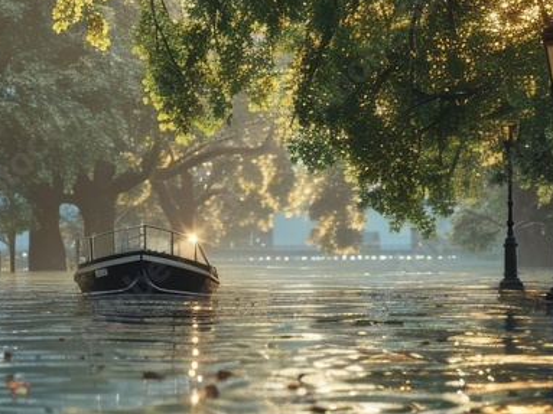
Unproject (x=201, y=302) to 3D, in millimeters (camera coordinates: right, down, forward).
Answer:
(-1458, 1851, 33731)

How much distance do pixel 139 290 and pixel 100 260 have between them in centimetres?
111

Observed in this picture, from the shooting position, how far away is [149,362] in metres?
15.7

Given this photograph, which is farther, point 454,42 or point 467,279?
point 467,279

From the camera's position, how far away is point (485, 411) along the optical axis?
10955 mm

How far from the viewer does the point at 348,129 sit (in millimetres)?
37498

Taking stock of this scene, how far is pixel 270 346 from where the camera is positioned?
17942mm

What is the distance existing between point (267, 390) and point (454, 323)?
11.0 m

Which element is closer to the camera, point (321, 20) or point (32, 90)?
point (321, 20)

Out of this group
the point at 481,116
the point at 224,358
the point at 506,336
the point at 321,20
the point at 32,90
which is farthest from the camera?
the point at 32,90

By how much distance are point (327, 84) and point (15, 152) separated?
29.5m

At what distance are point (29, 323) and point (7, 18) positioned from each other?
43725mm

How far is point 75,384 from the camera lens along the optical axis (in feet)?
43.6

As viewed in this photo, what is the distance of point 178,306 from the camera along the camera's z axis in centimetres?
3117

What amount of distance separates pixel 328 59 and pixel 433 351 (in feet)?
65.6

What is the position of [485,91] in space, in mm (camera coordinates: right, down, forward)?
(4669, -2576, 38578)

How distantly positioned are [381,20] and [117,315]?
12.7 meters

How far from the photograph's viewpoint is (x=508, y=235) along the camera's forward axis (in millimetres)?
38080

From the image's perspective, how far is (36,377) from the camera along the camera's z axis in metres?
14.1

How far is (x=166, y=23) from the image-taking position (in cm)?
3992

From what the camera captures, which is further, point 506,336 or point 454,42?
point 454,42

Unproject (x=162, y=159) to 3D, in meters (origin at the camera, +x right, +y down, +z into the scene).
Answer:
(-5.18, -2.16, 78.73)

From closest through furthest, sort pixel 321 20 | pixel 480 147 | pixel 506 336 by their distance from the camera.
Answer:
pixel 506 336, pixel 321 20, pixel 480 147
